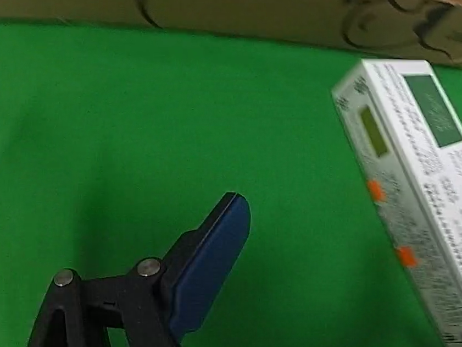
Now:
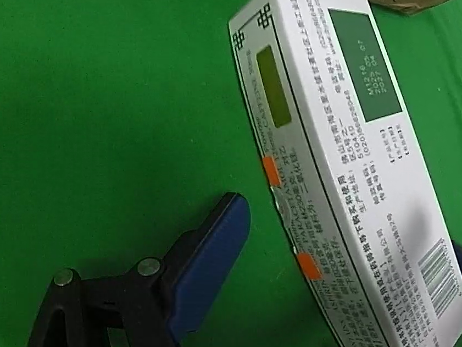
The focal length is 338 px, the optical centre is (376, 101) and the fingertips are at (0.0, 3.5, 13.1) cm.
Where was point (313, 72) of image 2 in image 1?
[399, 118]
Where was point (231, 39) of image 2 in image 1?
[334, 102]
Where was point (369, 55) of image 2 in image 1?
[435, 103]
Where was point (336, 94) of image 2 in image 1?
[416, 131]
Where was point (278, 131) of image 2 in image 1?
[380, 161]
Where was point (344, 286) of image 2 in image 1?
[431, 265]
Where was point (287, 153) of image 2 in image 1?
[388, 175]
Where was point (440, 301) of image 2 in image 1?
out of view
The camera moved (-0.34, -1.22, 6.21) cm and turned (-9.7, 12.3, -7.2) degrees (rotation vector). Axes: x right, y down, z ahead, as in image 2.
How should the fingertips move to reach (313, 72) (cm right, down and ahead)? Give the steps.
Match in image 1: (399, 118)
Lens distortion: too large to triangulate
Depth by eye: about 11.9 cm
Right of the camera = (x - centre x) * depth / focal length = (313 - 376) * 11.9 / 338 = -2.2 cm
Down from the camera = (y - centre y) * depth / focal length = (72 - 101) * 11.9 / 338 = -1.0 cm
Offset = (right, down, depth) - fingertips = (-2.2, -1.0, 11.9) - (0.0, 3.5, 13.1) = (-2.2, -4.5, -1.2) cm
Between the fingers? no
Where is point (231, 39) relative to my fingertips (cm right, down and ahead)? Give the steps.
Match in image 1: (334, 102)
Lens distortion: too large to triangulate
Depth by eye: about 13.6 cm
Right of the camera: about -6.3 cm
Down from the camera: about -2.7 cm
Offset = (right, down, depth) - fingertips = (-6.3, -2.7, 13.6) - (0.0, 3.5, 13.1) = (-6.3, -6.2, 0.5) cm
Between the fingers? no
